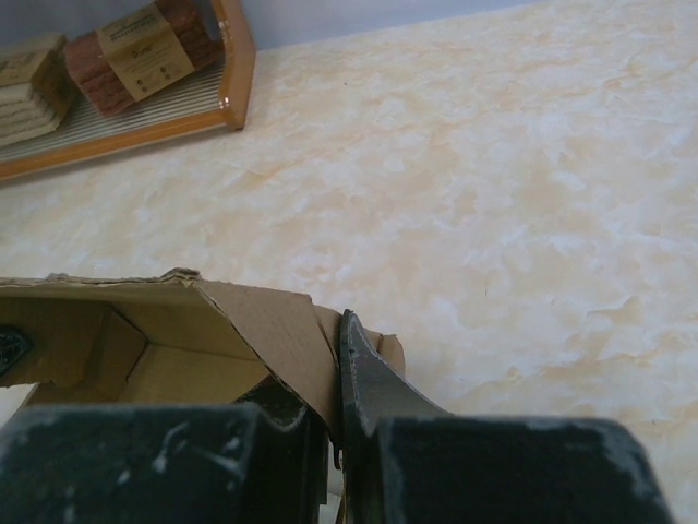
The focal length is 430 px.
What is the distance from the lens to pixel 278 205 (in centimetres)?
34.9

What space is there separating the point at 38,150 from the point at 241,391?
0.414 m

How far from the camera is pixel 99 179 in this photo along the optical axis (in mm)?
436

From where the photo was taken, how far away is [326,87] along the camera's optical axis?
0.450 meters

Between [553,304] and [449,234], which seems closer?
[553,304]

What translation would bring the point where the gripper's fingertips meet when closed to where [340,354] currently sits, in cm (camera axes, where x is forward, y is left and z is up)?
(-4.3, -0.2, -0.2)

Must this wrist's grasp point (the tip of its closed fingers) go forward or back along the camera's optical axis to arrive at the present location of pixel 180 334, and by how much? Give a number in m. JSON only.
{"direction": "forward", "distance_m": 0.093}

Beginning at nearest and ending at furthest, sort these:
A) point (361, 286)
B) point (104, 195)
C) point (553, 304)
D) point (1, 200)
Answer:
1. point (553, 304)
2. point (361, 286)
3. point (104, 195)
4. point (1, 200)

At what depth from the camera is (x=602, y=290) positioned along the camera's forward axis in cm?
24.2

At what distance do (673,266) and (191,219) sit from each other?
0.344 metres

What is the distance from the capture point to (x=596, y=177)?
295 millimetres

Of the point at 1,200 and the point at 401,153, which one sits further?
the point at 1,200

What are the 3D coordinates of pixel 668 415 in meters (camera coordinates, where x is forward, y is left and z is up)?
(0.197, -0.148, -0.070)

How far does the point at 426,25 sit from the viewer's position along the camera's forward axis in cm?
48.9

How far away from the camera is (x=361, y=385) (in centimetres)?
8.6

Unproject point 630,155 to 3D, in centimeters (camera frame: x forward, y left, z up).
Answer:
(30.0, -20.0, 7.8)

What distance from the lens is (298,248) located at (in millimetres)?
314

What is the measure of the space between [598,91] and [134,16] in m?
0.489

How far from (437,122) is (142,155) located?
304 millimetres

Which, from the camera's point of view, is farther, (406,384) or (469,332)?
(469,332)

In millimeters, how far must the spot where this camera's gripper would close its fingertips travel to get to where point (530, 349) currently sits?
133

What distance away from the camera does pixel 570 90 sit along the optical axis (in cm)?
36.0

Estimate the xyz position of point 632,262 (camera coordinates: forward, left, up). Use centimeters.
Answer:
(24.9, -16.6, 0.2)

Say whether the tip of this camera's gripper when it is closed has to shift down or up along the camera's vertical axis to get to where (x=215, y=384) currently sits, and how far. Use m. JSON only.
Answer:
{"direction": "down", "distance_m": 0.049}

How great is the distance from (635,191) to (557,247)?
0.071 meters

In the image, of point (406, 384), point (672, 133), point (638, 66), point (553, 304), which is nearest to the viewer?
point (406, 384)

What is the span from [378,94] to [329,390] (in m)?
0.388
